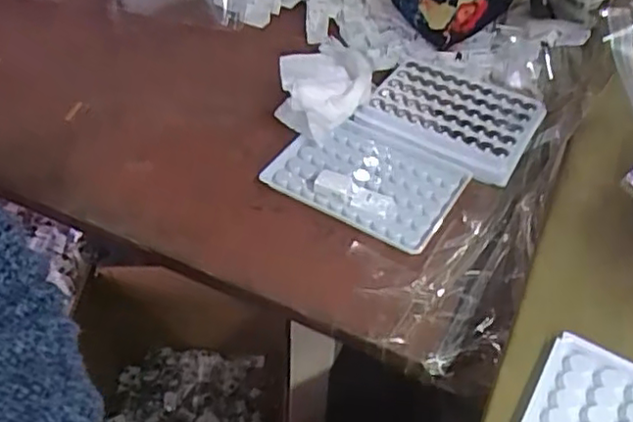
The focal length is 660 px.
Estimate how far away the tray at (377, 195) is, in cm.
47.9
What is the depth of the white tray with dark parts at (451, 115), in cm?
51.8
